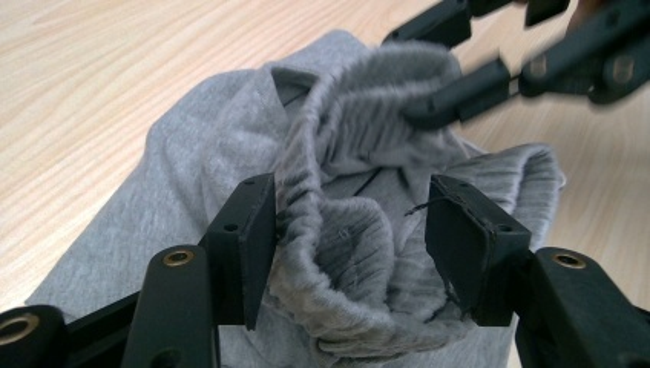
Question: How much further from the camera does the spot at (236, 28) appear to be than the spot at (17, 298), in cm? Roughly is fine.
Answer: 11 cm

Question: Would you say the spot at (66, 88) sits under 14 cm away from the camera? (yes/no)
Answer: no

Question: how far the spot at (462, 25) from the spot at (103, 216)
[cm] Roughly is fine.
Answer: 18 cm

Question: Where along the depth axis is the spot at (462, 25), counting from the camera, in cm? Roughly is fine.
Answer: 14 cm

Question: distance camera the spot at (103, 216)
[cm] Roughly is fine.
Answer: 15 cm

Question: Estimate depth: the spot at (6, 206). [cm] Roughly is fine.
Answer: 17 cm

